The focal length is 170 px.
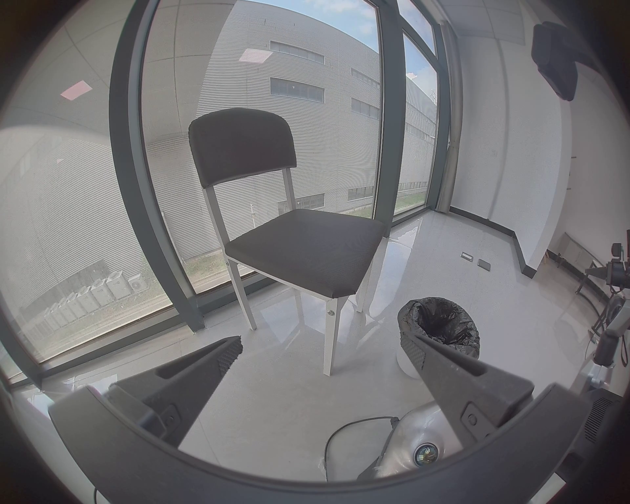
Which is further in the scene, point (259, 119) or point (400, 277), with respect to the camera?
point (400, 277)

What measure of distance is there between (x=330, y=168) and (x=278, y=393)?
1.12 m

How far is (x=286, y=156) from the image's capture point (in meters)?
0.56

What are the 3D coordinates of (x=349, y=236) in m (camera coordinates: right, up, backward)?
(0.094, 0.046, -0.457)

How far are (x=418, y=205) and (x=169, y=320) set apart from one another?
9.005 ft

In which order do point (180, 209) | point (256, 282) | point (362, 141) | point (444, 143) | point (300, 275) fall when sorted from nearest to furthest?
point (300, 275), point (180, 209), point (256, 282), point (362, 141), point (444, 143)

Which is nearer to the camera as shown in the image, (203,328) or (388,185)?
(203,328)

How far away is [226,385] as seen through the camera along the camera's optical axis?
46.3 centimetres

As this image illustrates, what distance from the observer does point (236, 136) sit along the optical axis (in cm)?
38.0

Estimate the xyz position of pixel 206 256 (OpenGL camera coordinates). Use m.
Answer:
(-0.506, -0.014, -0.713)

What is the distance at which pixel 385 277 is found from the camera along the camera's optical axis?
38.21 inches

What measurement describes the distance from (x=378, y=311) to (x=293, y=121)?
1011mm

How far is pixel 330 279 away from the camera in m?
0.32

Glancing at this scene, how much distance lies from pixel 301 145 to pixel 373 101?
0.74 meters

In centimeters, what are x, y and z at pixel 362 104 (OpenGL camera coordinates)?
(31.8, 99.5, -88.4)

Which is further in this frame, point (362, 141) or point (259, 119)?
point (362, 141)

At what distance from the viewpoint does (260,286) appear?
2.864 feet

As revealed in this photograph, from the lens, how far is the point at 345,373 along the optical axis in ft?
1.72

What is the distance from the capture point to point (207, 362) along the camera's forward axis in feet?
0.20

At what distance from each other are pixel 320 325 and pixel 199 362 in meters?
0.71

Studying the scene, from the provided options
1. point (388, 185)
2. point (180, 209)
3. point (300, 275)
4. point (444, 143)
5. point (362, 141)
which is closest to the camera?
point (300, 275)

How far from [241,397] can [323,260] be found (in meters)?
0.55

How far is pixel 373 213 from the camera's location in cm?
141.4
